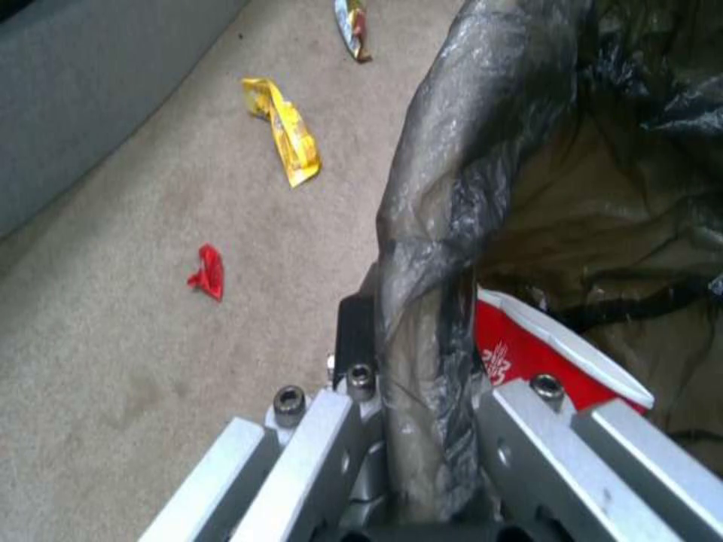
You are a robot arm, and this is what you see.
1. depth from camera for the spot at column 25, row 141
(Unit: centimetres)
47.0 cm.
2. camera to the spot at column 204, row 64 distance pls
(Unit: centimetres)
Depth: 74.7 cm.
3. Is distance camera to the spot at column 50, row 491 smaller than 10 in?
no
